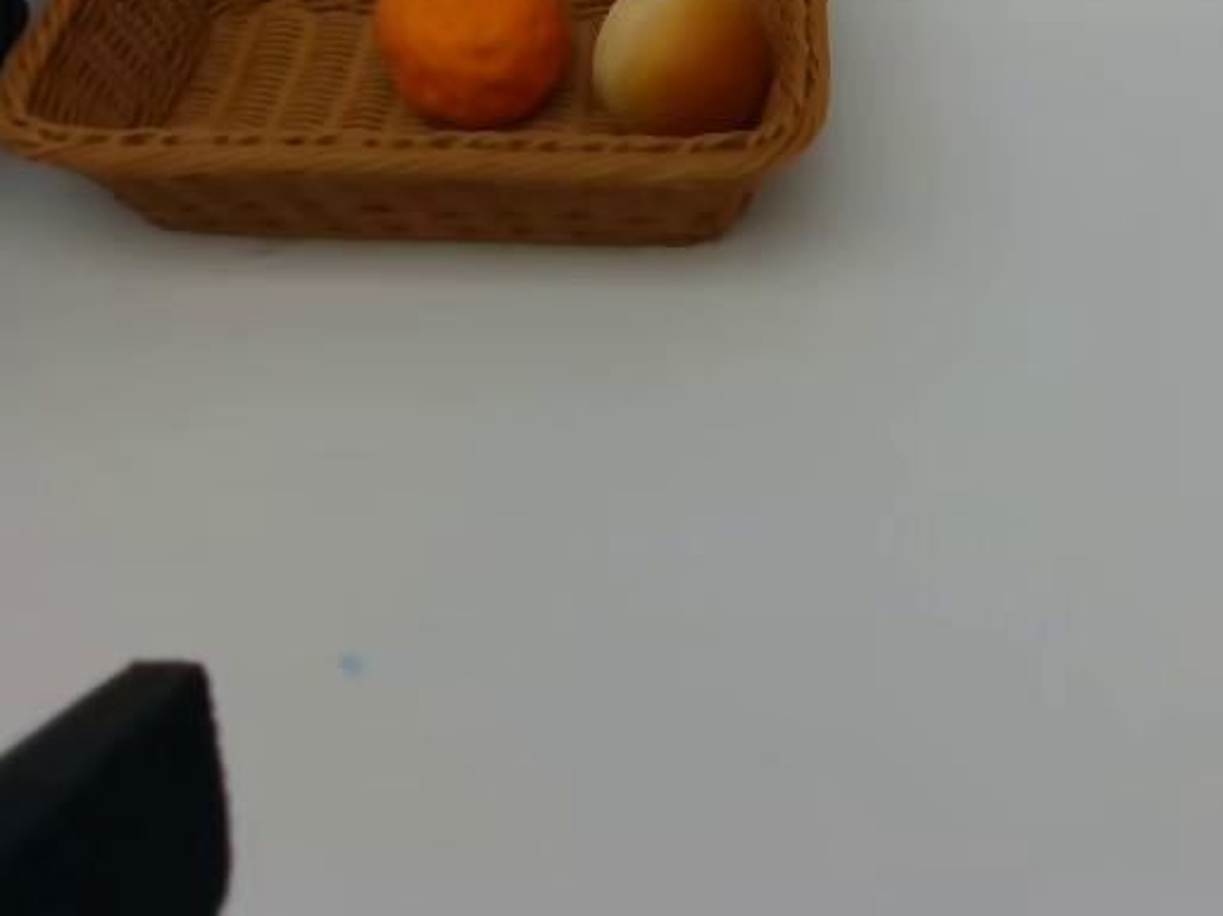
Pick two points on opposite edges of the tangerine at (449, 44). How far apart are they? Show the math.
Real span ≈ 7.2 cm
Edges: (389, 65), (560, 7)
Span in the image = √((560 - 389)² + (65 - 7)²) = 181 px
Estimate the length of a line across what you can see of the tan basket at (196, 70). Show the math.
Real span ≈ 29.9 cm
Edges: (21, 44), (827, 58)
Span in the image = √((827 - 21)² + (58 - 44)²) = 806 px
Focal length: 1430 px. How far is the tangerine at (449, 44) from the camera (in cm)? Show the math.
Distance from the camera = focal length · real span / span in the image = 1430 · 7.2 / 181 = 56.9 cm
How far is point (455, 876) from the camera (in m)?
0.386
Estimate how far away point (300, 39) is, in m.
0.641
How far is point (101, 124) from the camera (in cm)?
55.7
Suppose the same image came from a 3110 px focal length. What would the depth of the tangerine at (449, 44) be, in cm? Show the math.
Distance from the camera = focal length · real span / span in the image = 3110 · 7.2 / 181 = 123.7 cm
